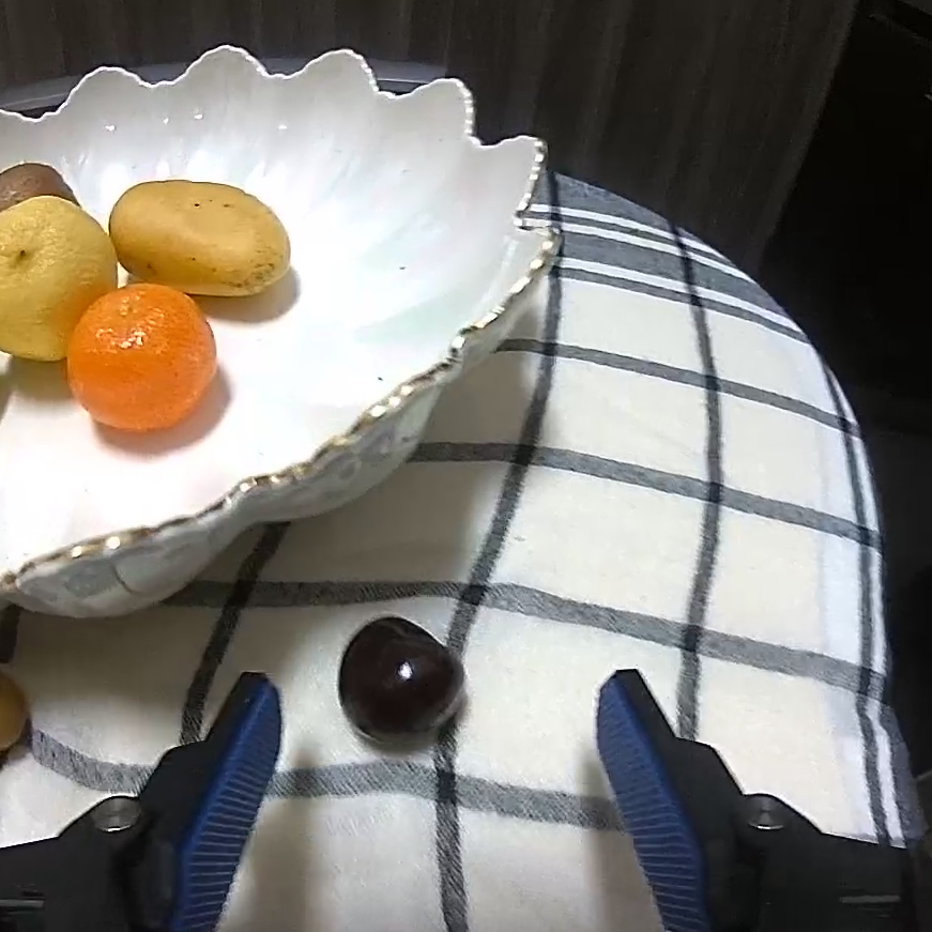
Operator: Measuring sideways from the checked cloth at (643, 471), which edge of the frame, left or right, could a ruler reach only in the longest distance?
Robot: left
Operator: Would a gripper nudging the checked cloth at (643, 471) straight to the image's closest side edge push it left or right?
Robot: right
